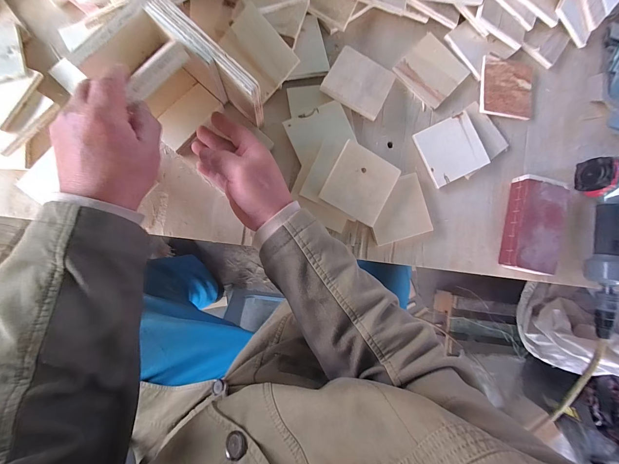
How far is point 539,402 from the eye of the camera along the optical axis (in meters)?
0.908

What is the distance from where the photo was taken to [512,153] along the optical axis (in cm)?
45.1

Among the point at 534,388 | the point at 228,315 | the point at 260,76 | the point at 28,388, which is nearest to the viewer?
the point at 28,388

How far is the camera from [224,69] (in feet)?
1.007

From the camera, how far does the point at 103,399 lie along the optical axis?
24.4 cm

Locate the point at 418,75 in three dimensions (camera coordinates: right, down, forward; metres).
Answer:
(0.175, -0.250, 0.436)

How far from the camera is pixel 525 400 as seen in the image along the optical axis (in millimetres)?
927

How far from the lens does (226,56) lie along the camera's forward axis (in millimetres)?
304

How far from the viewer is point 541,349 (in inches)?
33.50

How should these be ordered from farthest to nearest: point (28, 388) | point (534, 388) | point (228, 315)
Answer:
point (534, 388)
point (228, 315)
point (28, 388)

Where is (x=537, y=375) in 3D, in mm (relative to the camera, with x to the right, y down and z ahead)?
(773, 486, 921)

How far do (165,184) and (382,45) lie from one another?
1.321 ft

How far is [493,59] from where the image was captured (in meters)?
0.436

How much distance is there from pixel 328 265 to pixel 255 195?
4.46 inches

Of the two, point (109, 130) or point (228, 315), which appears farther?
point (228, 315)

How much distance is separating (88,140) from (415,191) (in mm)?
401

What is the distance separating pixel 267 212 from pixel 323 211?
0.122 m

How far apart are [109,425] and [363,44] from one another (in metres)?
0.580

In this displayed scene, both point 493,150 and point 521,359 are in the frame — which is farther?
point 521,359

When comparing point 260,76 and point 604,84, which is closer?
point 260,76

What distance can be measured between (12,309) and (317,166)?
1.116 feet

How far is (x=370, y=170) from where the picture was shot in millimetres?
388

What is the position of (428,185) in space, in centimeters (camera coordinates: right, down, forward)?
(18.8, -7.4, 43.1)
